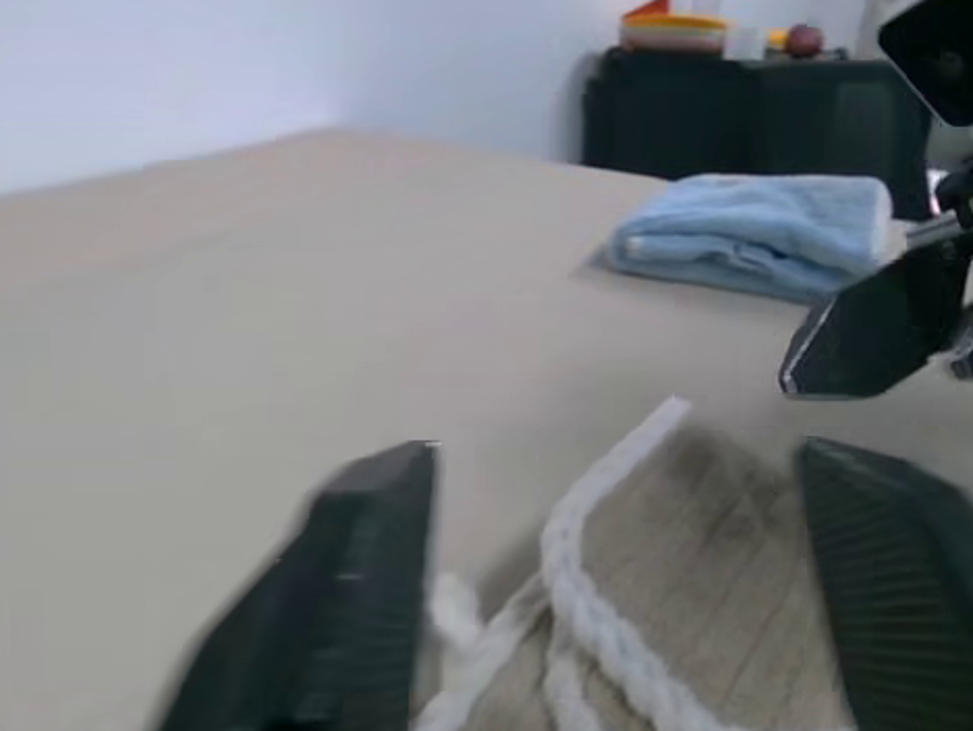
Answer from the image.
Next: overall length of the small light-blue towel seen at (x=783, y=237).
around 16 cm
Work out how far the small light-blue towel seen at (x=783, y=237) is from the camera's viewpoint.
around 47 cm
